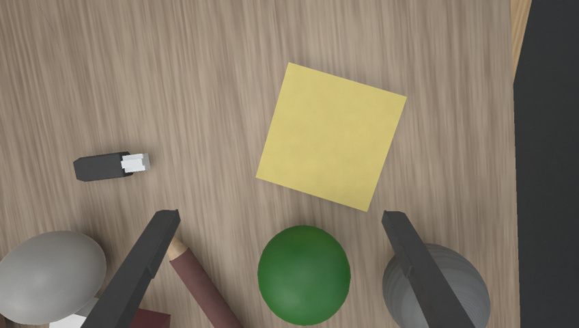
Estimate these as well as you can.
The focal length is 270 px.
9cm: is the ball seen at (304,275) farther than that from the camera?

Yes.

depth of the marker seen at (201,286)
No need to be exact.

Around 19cm.

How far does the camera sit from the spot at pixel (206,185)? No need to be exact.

Around 20cm.

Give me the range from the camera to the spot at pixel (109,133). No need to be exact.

Around 20cm.

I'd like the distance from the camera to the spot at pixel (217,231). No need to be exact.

Around 20cm.

